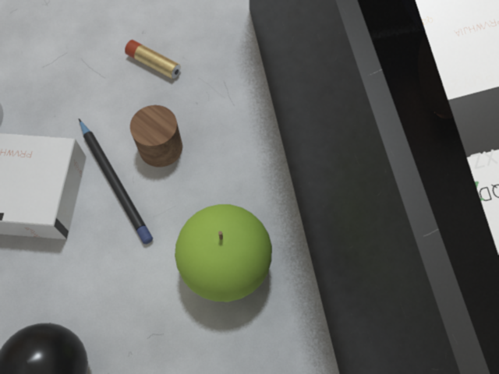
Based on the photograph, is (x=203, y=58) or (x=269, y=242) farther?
(x=203, y=58)

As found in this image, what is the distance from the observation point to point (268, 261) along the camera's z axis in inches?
14.38

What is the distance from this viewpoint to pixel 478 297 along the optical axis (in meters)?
0.391

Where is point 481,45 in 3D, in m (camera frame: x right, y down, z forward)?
(0.112, -0.069, 0.265)

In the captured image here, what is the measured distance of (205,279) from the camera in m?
0.349

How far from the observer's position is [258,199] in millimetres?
427

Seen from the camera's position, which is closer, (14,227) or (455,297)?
(455,297)

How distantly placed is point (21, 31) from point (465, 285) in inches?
17.04

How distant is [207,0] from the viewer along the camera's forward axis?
0.510m

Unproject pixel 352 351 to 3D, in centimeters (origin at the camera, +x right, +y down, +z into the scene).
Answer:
(5.9, 9.5, 31.7)

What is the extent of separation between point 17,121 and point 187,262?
0.213 metres

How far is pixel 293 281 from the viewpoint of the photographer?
1.312ft

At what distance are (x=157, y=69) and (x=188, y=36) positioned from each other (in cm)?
4.9

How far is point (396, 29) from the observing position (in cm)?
49.0

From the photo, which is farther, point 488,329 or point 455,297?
point 488,329

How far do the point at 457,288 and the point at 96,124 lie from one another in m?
0.352

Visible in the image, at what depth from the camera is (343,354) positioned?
34.6 cm
